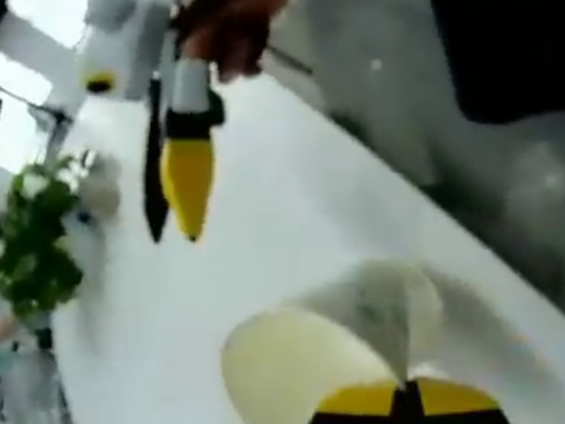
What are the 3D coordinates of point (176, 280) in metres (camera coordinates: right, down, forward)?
(-0.168, 0.099, 0.503)

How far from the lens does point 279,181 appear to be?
16.23 inches

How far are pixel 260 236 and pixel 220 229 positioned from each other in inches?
3.12

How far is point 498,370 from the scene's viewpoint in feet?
0.69

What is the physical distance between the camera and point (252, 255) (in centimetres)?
40.9

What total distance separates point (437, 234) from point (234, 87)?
422 mm

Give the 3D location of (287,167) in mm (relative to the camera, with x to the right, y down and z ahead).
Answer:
(5, -53, 410)

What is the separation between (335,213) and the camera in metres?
0.35

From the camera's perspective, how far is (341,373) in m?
0.09

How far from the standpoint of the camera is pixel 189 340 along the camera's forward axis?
455mm

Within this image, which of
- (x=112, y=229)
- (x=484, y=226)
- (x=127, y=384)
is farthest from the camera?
(x=112, y=229)

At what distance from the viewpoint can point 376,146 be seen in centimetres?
35.1

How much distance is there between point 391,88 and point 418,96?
33 mm

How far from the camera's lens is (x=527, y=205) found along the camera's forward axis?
0.675 feet

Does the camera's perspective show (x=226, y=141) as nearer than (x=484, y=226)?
No

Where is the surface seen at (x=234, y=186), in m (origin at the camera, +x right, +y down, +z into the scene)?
(-0.067, -0.035, 0.466)

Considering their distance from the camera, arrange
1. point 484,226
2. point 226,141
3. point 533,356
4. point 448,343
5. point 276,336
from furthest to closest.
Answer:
1. point 226,141
2. point 484,226
3. point 448,343
4. point 533,356
5. point 276,336

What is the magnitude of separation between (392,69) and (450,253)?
171 millimetres

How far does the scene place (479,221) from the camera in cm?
26.8

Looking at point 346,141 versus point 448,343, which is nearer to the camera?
point 448,343

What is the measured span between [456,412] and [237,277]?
0.36 meters

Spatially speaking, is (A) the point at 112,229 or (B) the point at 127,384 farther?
(A) the point at 112,229

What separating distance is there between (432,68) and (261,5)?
144mm
